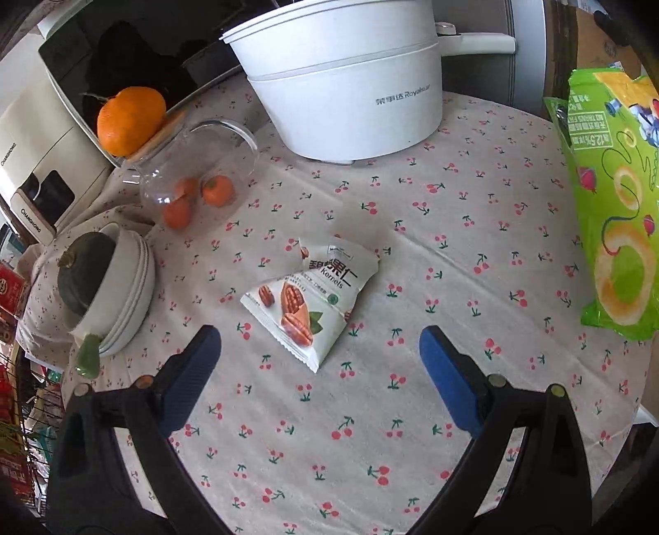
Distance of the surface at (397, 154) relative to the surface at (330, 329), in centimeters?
Measured in 3D, the distance from the surface at (330, 329) to the surface at (397, 154) is 19.7 centimeters.

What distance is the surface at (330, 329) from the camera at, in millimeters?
The z-distance from the camera to the surface at (330, 329) is 161 millimeters.

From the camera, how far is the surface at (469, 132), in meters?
Looking through the camera, the surface at (469, 132) is about 0.240 meters away.

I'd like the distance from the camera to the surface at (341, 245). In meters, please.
From the lens, the surface at (341, 245) is about 0.187 meters away.

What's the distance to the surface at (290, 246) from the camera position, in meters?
Looking through the camera, the surface at (290, 246) is about 0.228 meters away.

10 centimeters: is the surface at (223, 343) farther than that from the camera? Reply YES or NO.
YES

